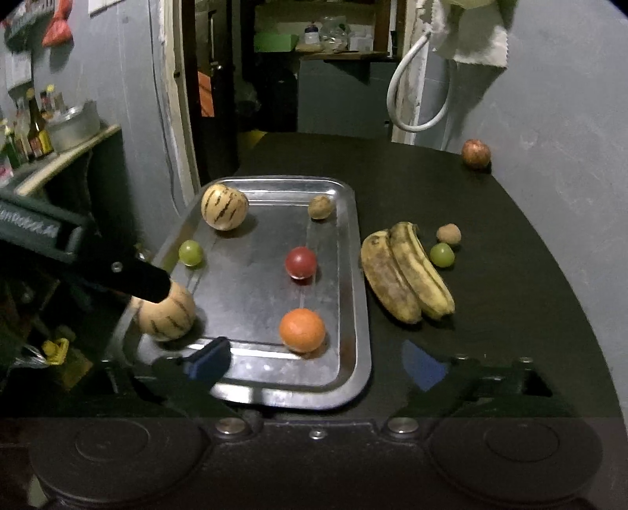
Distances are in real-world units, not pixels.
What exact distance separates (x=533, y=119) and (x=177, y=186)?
1.079 meters

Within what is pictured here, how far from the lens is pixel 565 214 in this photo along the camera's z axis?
0.976 feet

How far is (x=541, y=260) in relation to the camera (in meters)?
0.315

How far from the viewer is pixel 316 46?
5.220 ft

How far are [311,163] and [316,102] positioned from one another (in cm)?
79.8

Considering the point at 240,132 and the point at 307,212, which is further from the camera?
the point at 240,132

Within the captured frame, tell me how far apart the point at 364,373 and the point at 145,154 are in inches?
41.27

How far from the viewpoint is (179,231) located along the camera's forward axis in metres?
0.303

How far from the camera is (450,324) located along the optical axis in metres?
0.241

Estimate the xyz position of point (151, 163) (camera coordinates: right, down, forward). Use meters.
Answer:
(-0.600, -0.387, 0.884)

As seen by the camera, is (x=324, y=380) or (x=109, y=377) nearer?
(x=109, y=377)

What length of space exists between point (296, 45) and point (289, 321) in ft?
6.807

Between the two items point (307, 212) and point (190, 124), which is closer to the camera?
point (307, 212)

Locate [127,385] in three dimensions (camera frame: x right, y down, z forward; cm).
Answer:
(-5.5, 3.3, 6.7)

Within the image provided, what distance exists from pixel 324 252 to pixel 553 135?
40.0cm

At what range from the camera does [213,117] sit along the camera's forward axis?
1.445 m

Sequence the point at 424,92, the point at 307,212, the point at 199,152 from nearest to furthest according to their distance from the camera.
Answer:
the point at 307,212 < the point at 424,92 < the point at 199,152

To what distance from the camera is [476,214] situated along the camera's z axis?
38.3 cm

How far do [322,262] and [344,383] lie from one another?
135mm

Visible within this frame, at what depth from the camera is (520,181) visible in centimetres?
41.2

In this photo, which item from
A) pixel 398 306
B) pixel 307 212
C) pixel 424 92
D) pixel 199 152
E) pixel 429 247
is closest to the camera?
pixel 398 306

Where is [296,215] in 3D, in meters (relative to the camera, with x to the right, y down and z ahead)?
(-0.026, -0.066, 0.352)

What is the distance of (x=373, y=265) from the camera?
0.822ft
